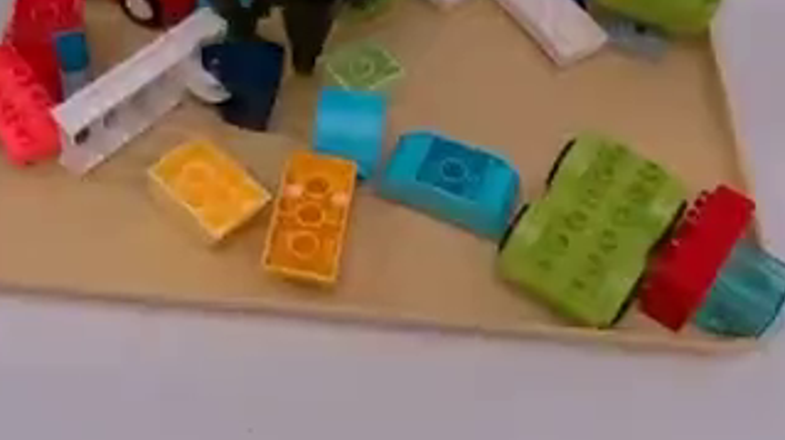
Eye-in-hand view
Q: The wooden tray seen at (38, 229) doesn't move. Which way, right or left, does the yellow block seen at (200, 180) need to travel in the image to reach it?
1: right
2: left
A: 2
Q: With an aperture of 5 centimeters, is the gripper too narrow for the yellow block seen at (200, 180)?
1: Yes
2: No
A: 2
